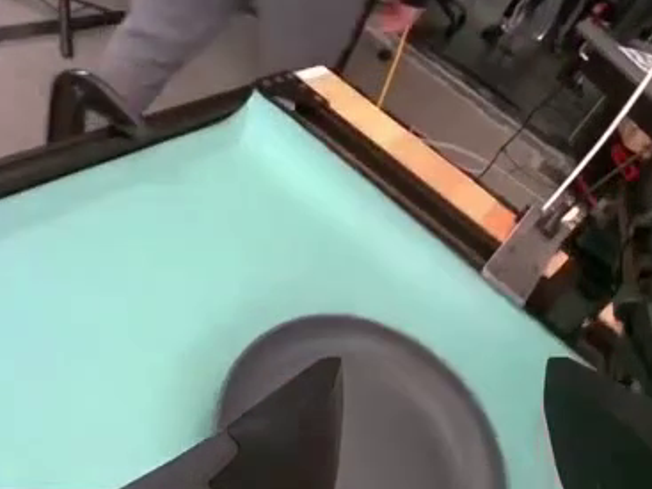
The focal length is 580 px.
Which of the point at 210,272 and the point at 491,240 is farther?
the point at 491,240

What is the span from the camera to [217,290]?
40.4cm

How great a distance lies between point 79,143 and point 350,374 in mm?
253

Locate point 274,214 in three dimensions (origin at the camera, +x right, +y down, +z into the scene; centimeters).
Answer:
(-4.1, -2.4, 48.0)

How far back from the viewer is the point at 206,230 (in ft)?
1.439

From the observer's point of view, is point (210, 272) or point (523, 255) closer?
point (210, 272)

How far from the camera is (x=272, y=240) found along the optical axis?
458 mm

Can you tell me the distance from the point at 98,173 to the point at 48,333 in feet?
0.467

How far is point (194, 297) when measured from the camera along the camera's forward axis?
39.3 centimetres

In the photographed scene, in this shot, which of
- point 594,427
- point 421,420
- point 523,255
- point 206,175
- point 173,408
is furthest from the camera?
point 523,255

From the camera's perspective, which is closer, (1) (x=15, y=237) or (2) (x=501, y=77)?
(1) (x=15, y=237)

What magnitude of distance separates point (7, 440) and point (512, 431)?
32.2 cm

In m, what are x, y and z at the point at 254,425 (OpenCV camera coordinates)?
(-0.009, 0.024, 0.075)

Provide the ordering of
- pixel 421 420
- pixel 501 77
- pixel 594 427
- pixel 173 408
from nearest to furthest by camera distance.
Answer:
pixel 594 427 → pixel 173 408 → pixel 421 420 → pixel 501 77

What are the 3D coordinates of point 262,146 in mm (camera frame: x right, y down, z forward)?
(-56, -88, 537)

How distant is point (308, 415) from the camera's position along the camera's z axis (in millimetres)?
78

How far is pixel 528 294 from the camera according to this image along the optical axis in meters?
0.511

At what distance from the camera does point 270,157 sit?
1.744 feet

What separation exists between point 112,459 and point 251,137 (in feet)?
1.044

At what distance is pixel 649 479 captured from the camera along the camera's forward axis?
0.065 meters

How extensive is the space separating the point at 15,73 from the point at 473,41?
211.1 cm

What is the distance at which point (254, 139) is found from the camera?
540 mm

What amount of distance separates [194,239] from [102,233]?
0.199 ft
